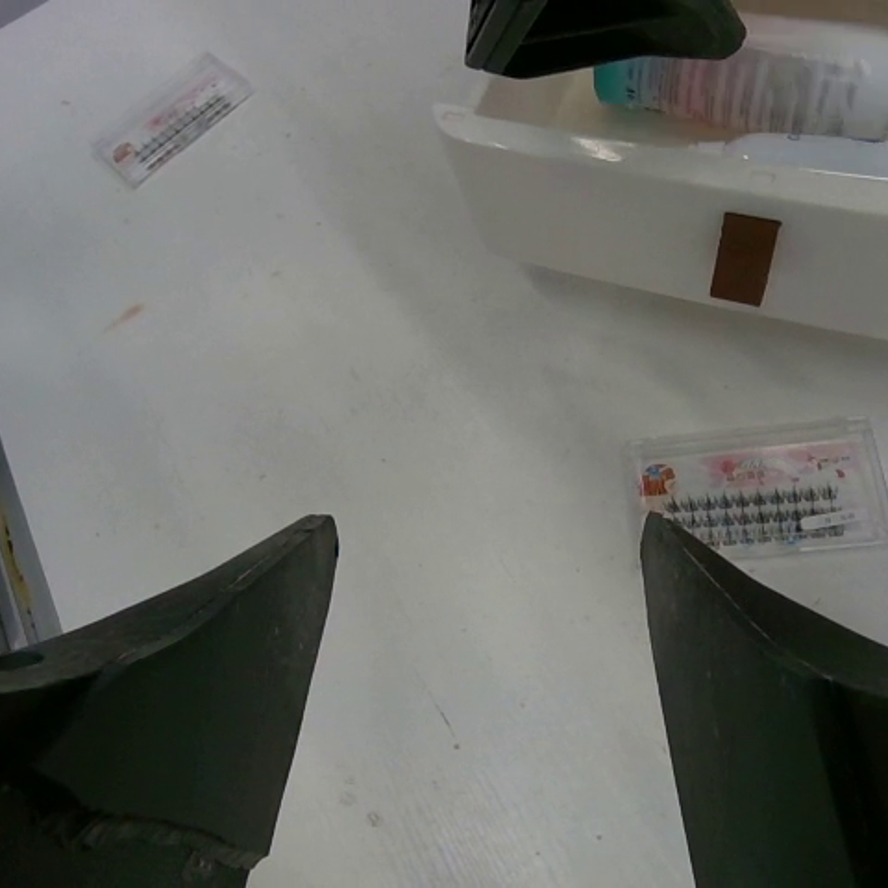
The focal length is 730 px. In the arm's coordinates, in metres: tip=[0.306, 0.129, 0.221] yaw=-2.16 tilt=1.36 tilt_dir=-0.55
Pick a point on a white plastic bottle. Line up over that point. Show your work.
White plastic bottle: pixel (820, 78)
Where the gripper would land: (577, 692)
Error right in the picture ≈ 0.115 m
Error up in the picture ≈ 0.213 m
Picture right, in the arm's axes = (cos(yaw), sin(yaw)) = (cos(-2.16), sin(-2.16)) = (-0.556, -0.831)
Picture up, in the arm's axes = (-sin(yaw), cos(yaw)) = (0.831, -0.556)
Move = error right × picture right + error up × picture up = 0.115 × (-0.556, -0.831) + 0.213 × (0.831, -0.556) = (0.113, -0.214) m
Target = tip + move = (0.306, 0.129) + (0.113, -0.214) = (0.419, -0.085) m
Distance to move = √(0.113² + (-0.214)²) = 0.242 m
Lined up to begin with (within 0.02 m)? 0.242 ≥ 0.02, so no
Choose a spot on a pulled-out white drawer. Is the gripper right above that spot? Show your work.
Pulled-out white drawer: pixel (578, 185)
Where the gripper would land: (577, 692)
Error right in the picture ≈ 0.017 m
Error up in the picture ≈ 0.170 m
Picture right, in the arm's axes = (cos(yaw), sin(yaw)) = (cos(-2.16), sin(-2.16)) = (-0.556, -0.831)
Picture up, in the arm's axes = (-sin(yaw), cos(yaw)) = (0.831, -0.556)
Move = error right × picture right + error up × picture up = 0.017 × (-0.556, -0.831) + 0.170 × (0.831, -0.556) = (0.132, -0.109) m
Target = tip + move = (0.306, 0.129) + (0.132, -0.109) = (0.438, 0.020) m
Distance to move = √(0.132² + (-0.109)²) = 0.171 m
Lined up (within 0.02 m)? 0.171 ≥ 0.02, so no
